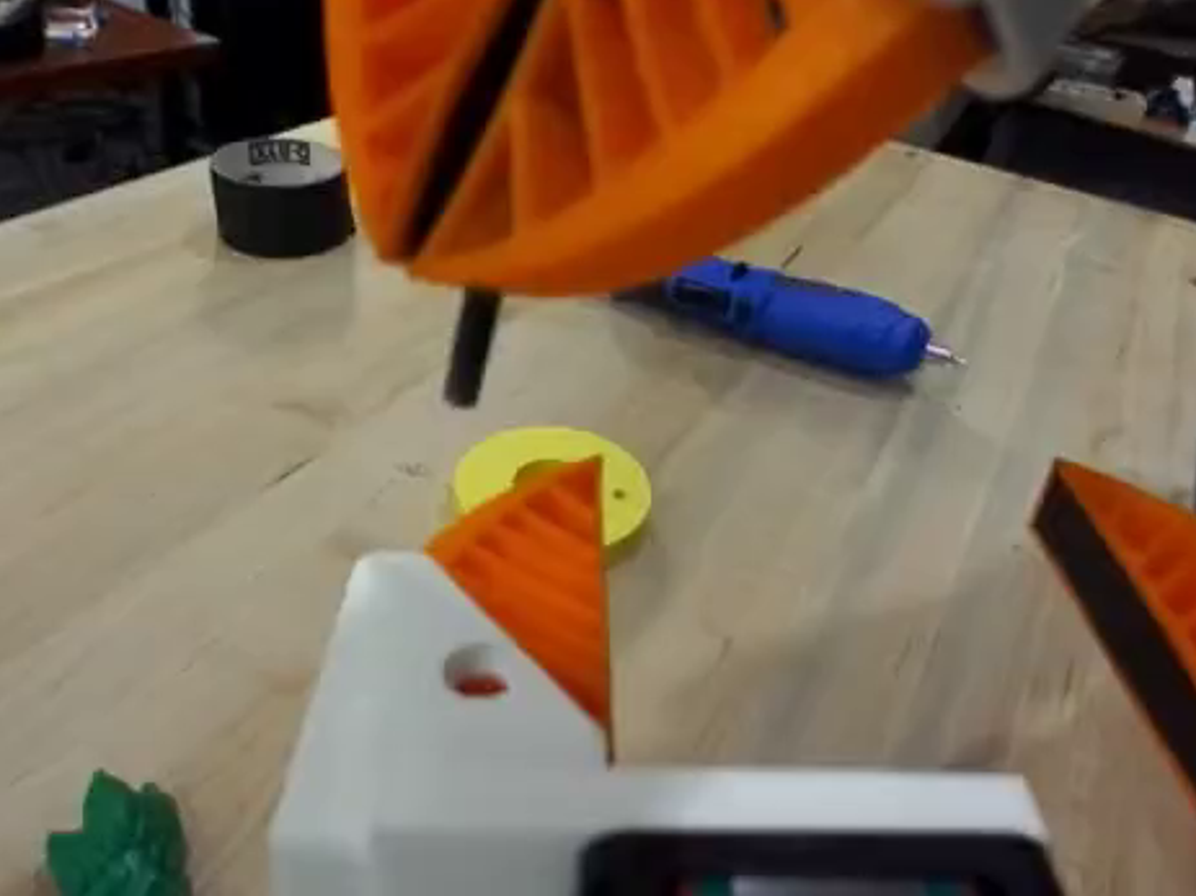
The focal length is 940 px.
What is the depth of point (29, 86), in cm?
114.5
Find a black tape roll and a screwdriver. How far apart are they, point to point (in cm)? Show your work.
Black tape roll: at (280, 176), depth ~ 59.2 cm
Screwdriver: at (830, 326), depth ~ 54.2 cm
Gap in the image plane ~ 34.9 cm
Depth gap = 59.2 - 54.2 = 5.0 cm
Total distance = sqrt(gap in the image plane**2 + depth gap**2) = sqrt(34.9**2 + 5.0**2) = 35.3 cm
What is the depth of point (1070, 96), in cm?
174.4
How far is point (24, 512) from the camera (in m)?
0.395
